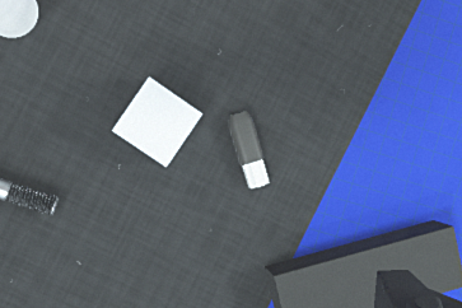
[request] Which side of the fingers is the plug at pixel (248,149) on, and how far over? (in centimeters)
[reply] right by 3.2
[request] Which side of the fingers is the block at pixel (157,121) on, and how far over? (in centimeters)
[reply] left by 1.9
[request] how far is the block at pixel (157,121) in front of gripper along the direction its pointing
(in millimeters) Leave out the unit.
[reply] 188
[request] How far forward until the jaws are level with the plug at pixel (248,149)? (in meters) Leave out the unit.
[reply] 0.212
